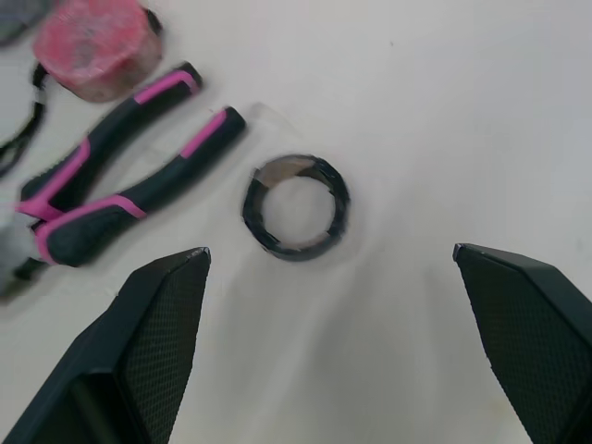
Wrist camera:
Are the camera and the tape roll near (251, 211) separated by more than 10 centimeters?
Yes
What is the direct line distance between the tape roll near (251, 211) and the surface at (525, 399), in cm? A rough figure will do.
10 centimeters
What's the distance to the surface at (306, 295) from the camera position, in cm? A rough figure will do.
14 centimeters
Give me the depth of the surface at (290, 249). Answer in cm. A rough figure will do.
14 centimeters
